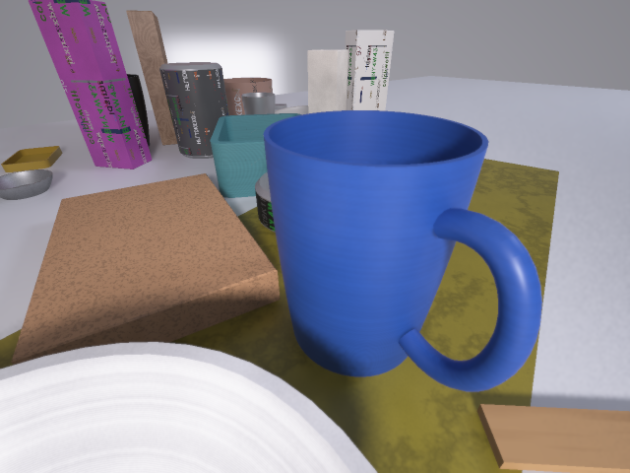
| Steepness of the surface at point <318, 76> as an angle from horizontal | 90 deg |
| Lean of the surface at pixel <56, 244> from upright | 90 deg |
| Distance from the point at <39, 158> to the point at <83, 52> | 18.5 centimeters |
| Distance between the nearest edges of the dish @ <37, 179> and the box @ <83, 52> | 5.4 centimeters |
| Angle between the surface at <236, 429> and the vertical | 35 deg |
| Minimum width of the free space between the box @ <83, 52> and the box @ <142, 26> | 6.5 centimeters |
